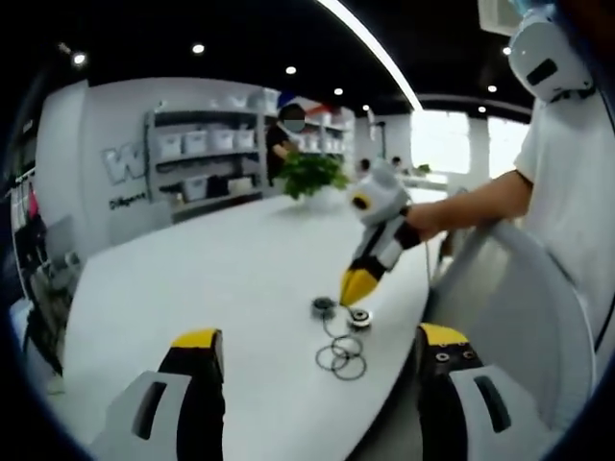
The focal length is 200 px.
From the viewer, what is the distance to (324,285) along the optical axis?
0.410m

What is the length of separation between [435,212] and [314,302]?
9.46 inches

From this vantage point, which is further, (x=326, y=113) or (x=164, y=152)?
(x=326, y=113)

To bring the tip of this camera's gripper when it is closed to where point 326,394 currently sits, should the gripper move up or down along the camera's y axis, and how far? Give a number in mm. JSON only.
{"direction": "down", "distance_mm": 128}

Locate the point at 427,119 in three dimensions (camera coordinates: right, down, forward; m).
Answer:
(2.920, -3.015, 4.076)

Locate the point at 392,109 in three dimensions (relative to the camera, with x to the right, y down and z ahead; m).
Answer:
(2.151, -3.492, 4.541)

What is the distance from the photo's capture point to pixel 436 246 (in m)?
0.556

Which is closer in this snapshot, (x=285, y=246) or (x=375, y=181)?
(x=375, y=181)

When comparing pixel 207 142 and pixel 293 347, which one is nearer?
pixel 293 347

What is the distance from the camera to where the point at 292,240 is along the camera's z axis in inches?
25.84

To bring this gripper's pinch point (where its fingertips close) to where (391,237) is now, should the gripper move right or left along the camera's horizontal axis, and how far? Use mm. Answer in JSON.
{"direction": "right", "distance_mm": 91}

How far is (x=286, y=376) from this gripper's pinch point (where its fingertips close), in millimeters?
160

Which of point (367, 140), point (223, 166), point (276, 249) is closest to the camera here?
point (276, 249)

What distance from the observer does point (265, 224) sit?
84.7cm

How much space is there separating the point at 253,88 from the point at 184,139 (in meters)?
1.760

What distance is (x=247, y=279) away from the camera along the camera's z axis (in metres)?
0.442

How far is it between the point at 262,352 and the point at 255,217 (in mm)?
788

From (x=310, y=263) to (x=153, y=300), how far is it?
15.80 inches

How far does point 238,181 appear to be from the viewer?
2526 millimetres

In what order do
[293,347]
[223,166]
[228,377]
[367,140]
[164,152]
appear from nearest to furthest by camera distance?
1. [228,377]
2. [293,347]
3. [164,152]
4. [223,166]
5. [367,140]

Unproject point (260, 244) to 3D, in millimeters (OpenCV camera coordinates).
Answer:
(-171, 27, 642)

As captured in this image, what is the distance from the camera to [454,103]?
346.1cm

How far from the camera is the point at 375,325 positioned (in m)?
0.294

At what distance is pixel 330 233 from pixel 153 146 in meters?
1.986

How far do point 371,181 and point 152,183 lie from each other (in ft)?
7.166

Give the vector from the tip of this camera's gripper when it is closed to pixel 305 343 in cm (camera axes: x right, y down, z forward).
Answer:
(-1.7, 9.8, 15.4)

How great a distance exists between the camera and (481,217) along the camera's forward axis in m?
0.255
